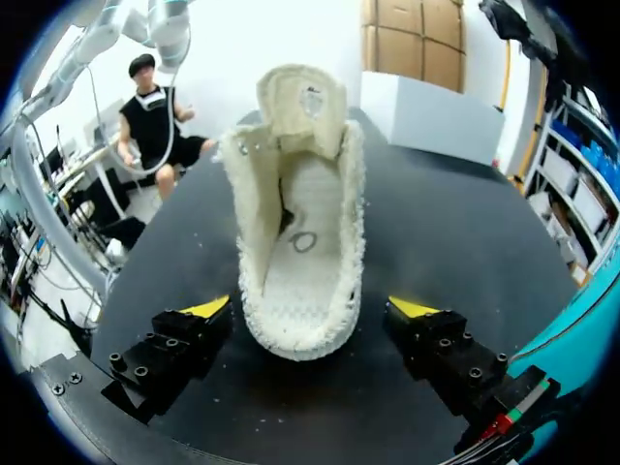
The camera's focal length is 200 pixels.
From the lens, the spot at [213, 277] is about 6.3 in away.
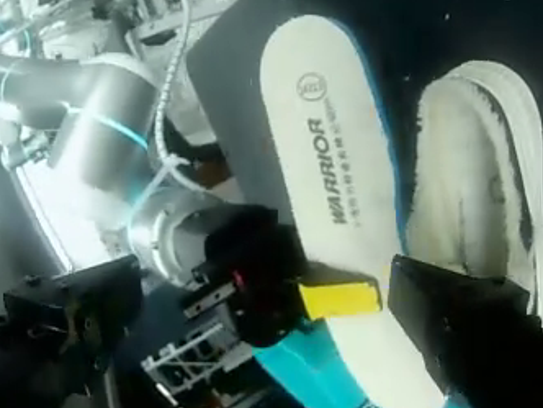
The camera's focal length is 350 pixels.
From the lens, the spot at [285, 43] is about 5.3 in away.
